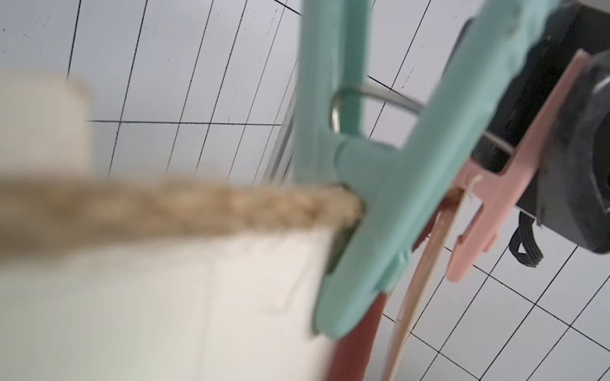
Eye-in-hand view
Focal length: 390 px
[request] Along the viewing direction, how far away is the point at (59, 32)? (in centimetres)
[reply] 32.7 cm.
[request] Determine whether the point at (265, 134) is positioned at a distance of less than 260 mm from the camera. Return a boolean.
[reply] False
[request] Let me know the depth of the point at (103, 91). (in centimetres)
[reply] 37.6 cm.
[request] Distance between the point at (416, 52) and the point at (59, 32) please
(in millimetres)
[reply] 436 mm.
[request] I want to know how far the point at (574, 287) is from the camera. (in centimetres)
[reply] 51.3 cm.
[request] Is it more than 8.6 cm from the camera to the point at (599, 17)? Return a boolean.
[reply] True
